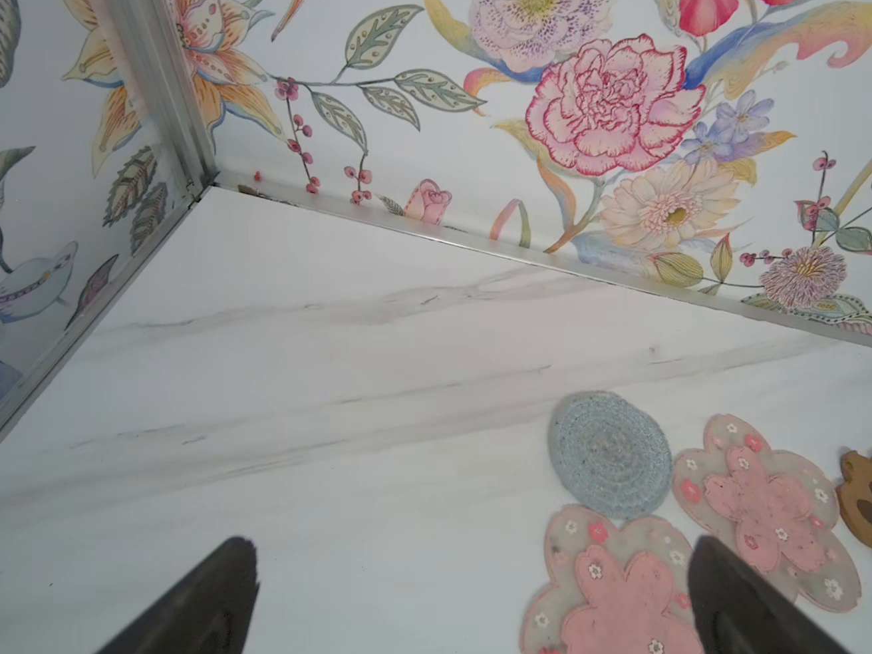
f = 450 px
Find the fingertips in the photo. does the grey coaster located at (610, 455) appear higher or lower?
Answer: Higher.
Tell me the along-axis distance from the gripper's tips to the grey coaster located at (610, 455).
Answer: Approx. 9.0 inches.
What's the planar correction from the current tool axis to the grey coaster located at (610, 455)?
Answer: Right 4.8 inches, down 7.4 inches.
